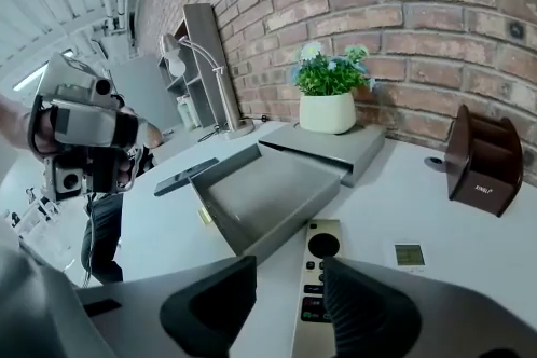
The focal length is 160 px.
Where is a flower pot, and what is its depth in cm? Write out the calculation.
Pixel: (327, 111)
Opposite edges: (326, 96), (328, 133)
Size in the image = √((328 − 326)² + (133 − 96)²) = 37 px
Real size ≈ 7.4 cm
Distance from the camera = focal length × real size ÷ size in the image = 160 × 7.4 ÷ 37 = 32.0 cm
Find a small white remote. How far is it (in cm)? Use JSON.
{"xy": [408, 256], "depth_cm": 13.9}
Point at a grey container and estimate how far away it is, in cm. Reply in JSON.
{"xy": [261, 191], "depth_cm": 29.2}
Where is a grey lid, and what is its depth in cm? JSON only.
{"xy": [352, 148], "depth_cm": 27.4}
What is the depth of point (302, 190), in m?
0.273
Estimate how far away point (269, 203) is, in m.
0.265
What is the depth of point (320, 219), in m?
0.226
